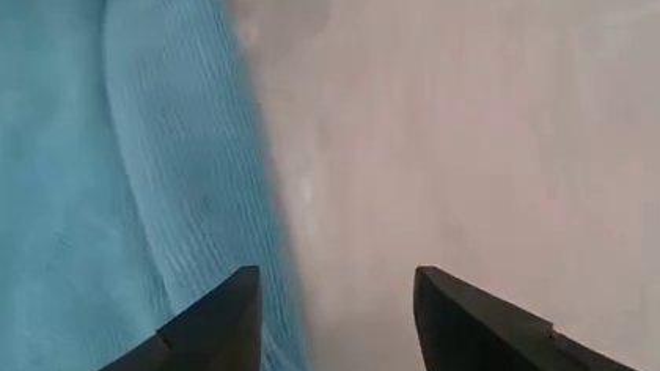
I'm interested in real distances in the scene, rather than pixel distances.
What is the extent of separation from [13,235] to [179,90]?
0.249 feet

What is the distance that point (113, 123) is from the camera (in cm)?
17.3

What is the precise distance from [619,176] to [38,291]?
0.632 feet

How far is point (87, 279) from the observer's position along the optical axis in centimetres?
16.1

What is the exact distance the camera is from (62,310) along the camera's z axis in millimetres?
158

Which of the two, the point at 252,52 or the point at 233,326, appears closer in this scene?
the point at 233,326

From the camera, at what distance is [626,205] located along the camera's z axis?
0.543 feet

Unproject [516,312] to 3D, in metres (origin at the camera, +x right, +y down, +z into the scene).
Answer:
(0.030, 0.021, 0.085)

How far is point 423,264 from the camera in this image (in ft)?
0.531

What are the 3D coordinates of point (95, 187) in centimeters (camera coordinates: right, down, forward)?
(-8.1, 0.1, 16.9)

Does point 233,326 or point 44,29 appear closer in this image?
point 233,326

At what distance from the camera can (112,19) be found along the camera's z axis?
0.609 feet

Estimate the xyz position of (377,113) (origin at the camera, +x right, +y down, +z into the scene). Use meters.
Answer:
(0.016, -0.025, 0.179)

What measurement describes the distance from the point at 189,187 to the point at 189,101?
0.031 meters

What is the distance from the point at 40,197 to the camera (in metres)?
0.170

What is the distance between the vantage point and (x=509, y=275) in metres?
0.160

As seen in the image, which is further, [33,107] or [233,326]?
[33,107]

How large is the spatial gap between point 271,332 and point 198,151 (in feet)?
0.209

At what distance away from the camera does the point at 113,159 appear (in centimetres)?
17.2

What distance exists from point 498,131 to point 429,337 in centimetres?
9.5

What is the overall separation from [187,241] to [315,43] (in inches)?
3.38
